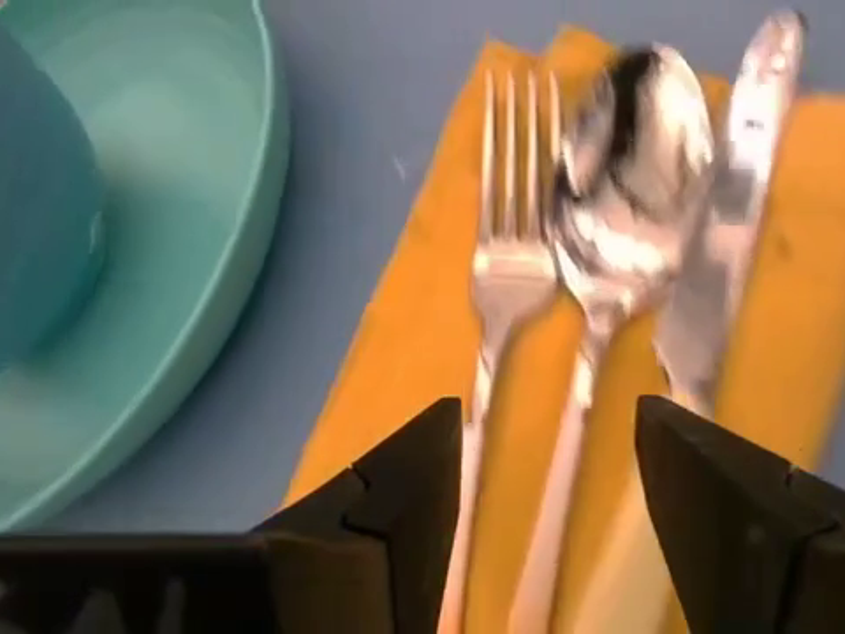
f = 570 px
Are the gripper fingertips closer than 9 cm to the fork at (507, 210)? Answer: Yes
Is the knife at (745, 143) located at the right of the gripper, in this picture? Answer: Yes
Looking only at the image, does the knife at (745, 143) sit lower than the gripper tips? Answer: No.
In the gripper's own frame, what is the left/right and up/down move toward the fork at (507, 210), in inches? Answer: Left by 0.2 in / up by 1.1 in.
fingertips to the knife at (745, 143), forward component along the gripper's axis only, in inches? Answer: 2.0 in.
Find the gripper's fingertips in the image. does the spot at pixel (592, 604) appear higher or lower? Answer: Lower.
